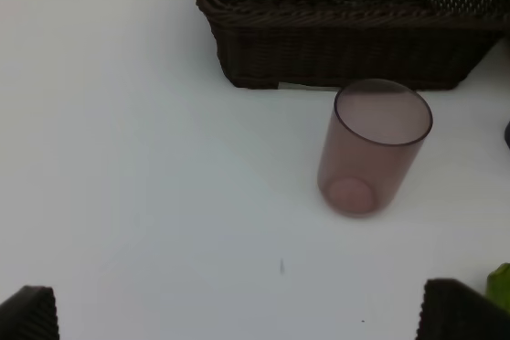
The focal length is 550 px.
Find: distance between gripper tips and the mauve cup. 32.7 cm
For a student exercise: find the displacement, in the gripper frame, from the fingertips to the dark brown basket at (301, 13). 6.3 cm right, 1.1 cm up, 36.7 cm forward
